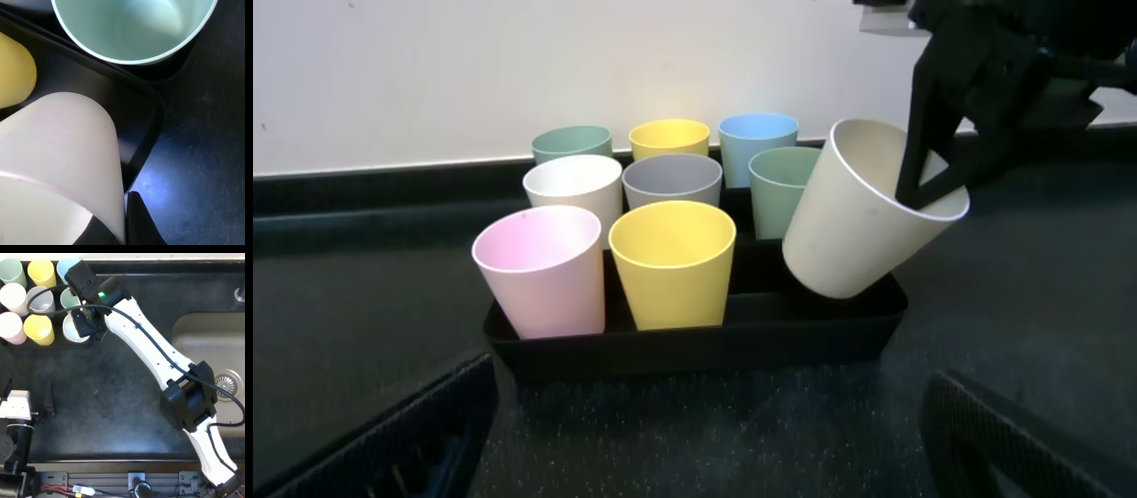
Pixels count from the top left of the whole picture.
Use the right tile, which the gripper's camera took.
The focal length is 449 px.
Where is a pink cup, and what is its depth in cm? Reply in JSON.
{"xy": [540, 270], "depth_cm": 23.4}
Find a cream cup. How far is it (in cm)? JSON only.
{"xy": [860, 208], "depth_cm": 21.4}
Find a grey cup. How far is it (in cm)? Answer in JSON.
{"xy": [672, 180], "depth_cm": 35.9}
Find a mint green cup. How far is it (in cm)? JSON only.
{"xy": [778, 194], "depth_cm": 31.2}
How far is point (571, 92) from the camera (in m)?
0.463
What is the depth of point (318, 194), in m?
0.500
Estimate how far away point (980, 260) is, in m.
0.369
